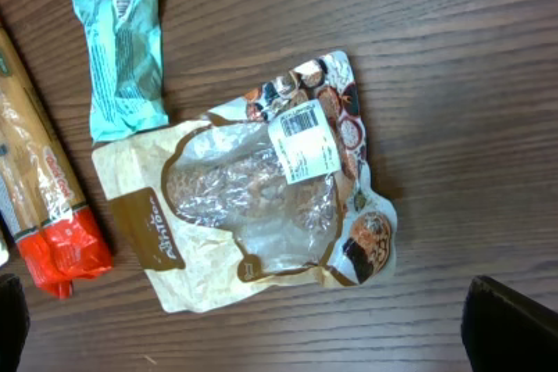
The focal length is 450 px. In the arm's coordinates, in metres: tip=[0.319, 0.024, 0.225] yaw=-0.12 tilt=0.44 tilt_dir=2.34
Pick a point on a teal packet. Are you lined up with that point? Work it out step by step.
Teal packet: pixel (115, 7)
Where the gripper would land: (357, 143)
Error right in the image ≈ -0.176 m
Error up in the image ≈ 0.091 m
Image right, in the arm's axes = (cos(yaw), sin(yaw)) = (cos(-0.12), sin(-0.12)) = (0.993, -0.120)
Image up, in the arm's axes = (-sin(yaw), cos(yaw)) = (0.120, 0.993)
Move = error right × image right + error up × image up = -0.176 × (0.993, -0.120) + 0.091 × (0.120, 0.993) = (-0.164, 0.111) m
New position = tip + move = (0.319, 0.024) + (-0.164, 0.111) = (0.155, 0.135) m
Length of the move = √((-0.164)² + 0.111²) = 0.198 m
Lined up (within 0.02 m)? 0.198 ≥ 0.02, so no
